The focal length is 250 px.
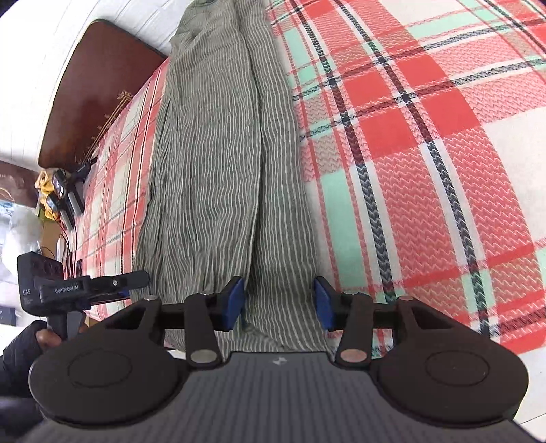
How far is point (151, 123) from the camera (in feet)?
1.372

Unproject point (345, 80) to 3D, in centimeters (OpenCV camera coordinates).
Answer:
(5.7, -11.9, 18.5)

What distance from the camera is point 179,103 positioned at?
30.4cm

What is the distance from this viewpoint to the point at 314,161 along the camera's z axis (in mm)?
186

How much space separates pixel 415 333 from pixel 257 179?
161 millimetres

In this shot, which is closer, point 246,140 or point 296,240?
point 296,240

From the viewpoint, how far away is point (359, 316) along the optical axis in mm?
77

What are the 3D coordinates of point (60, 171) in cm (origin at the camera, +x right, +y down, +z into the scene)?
(-71.1, -17.3, 61.4)

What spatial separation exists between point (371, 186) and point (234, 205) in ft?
0.349

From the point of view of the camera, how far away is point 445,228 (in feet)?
0.401

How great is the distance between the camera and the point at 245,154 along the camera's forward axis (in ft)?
0.698

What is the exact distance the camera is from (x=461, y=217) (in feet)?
0.387

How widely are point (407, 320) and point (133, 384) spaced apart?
0.255ft

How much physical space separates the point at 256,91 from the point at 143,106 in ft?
1.314

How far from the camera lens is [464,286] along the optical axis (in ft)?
0.357

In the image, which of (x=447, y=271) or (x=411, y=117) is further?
(x=411, y=117)

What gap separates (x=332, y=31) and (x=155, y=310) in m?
0.279

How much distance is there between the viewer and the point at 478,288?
0.103 meters

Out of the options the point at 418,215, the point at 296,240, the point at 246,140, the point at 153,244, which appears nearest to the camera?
the point at 418,215

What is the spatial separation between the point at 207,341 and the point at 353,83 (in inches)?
7.95

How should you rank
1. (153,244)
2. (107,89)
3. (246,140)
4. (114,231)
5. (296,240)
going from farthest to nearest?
(107,89) → (114,231) → (153,244) → (246,140) → (296,240)

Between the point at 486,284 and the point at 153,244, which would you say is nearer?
the point at 486,284

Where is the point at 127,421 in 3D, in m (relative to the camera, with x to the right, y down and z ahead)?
(-0.029, 0.039, 0.033)
